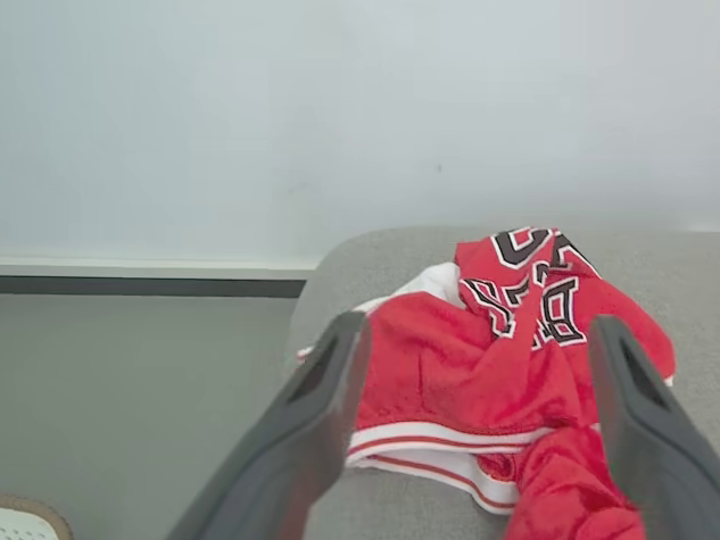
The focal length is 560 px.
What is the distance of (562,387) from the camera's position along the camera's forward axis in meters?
0.28

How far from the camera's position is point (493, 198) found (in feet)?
2.59

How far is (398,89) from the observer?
68.5cm

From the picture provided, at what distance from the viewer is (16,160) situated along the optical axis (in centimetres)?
78.7

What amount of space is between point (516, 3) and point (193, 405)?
646 millimetres

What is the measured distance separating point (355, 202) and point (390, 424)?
512 millimetres

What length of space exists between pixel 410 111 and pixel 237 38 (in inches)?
8.04

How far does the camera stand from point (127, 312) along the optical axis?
919mm

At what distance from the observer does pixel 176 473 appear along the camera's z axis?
0.73 m

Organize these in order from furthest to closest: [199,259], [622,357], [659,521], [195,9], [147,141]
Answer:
[199,259]
[147,141]
[195,9]
[622,357]
[659,521]

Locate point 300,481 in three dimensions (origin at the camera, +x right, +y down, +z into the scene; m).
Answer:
(-0.008, 0.030, 0.081)

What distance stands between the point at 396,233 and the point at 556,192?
0.34m

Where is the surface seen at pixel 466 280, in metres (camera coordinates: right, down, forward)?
(0.067, 0.006, 0.354)

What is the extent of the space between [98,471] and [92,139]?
0.40 metres

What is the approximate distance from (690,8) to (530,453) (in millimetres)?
569

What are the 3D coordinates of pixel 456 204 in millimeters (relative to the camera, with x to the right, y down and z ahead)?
(137, -96, 799)

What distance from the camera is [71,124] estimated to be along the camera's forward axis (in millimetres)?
745

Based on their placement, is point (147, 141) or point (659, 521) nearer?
point (659, 521)

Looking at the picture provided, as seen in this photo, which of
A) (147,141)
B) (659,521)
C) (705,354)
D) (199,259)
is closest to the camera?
(659,521)

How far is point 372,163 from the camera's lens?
29.93 inches

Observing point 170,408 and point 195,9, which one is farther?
point 170,408

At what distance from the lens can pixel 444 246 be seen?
1.698ft
